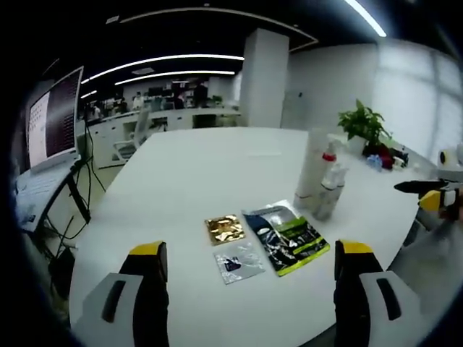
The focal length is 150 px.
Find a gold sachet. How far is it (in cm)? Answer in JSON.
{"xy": [223, 228], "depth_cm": 27.2}
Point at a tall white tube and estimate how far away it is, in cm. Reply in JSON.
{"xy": [312, 168], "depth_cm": 28.8}
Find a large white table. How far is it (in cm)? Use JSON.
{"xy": [195, 165], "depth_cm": 49.3}
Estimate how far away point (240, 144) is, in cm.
73.1
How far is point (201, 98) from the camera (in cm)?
357.4
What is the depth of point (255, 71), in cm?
220.9
